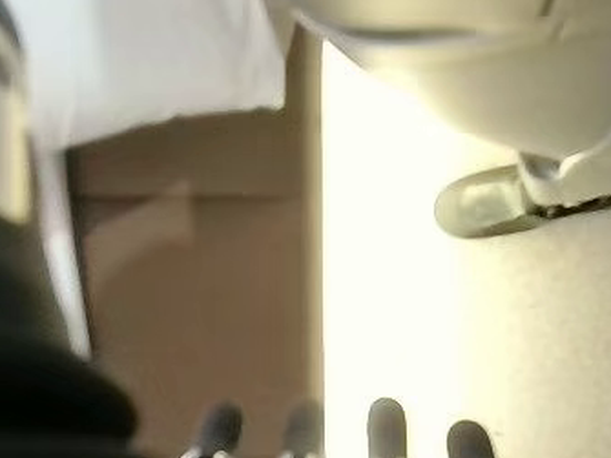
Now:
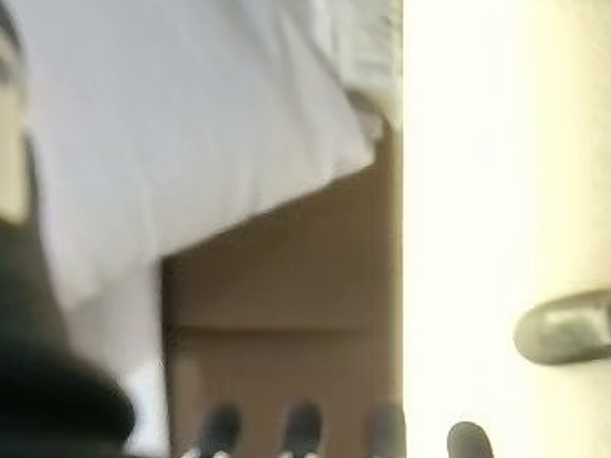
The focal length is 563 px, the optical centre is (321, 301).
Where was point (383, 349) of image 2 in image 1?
[298, 218]
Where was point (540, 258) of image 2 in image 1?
[464, 136]
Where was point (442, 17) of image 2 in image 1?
out of view
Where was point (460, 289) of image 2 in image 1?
[387, 169]
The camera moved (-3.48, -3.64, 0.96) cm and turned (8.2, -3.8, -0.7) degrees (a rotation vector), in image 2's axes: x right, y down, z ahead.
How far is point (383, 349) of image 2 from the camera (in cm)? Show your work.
In image 1: (298, 218)
Lens distortion: small
With the camera's turn undone = (298, 218) rotated by (-8.2, 3.8, 0.7) degrees = (336, 299)
Parallax in y = 299 - 349 = -50 px
Pixels from centre = 299 - 301 = -2 px
Depth = (focal length * move down - pixels from centre * move ahead) / parallax = (563 * (-3.64) - (-2) * 0.96) / (-50) = (-2049.32 - (-1.92)) / (-50) = -2047.4 / (-50) = 40.9 cm
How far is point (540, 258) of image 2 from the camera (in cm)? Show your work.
In image 1: (464, 136)
Lens distortion: small
With the camera's turn undone = (464, 136) rotated by (-8.2, 3.8, 0.7) degrees = (501, 220)
Parallax in x = 501 - 540 = -39 px
Pixels from centre = 501 - 321 = 180 px
Depth = (focal length * move right - pixels from centre * move ahead) / parallax = (563 * (-3.48) - 180 * 0.96) / (-39) = (-1959.24 - 172.8) / (-39) = -2132.04 / (-39) = 54.7 cm
